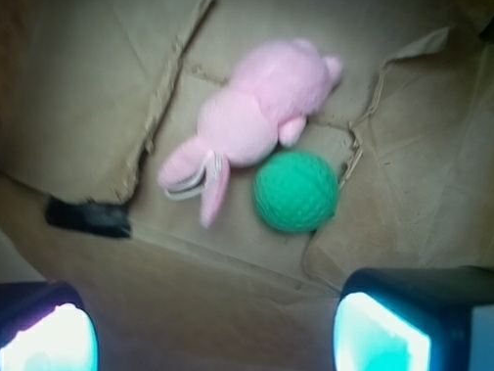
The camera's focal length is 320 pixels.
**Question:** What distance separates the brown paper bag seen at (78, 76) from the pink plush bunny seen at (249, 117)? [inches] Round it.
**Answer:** I get 4 in.

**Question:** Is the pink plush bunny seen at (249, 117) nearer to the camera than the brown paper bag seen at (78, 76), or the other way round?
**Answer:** The pink plush bunny is nearer the lens.

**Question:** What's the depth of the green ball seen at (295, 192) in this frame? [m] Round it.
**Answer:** About 0.14 m from the camera.

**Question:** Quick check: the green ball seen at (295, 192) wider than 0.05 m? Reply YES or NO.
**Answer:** NO.

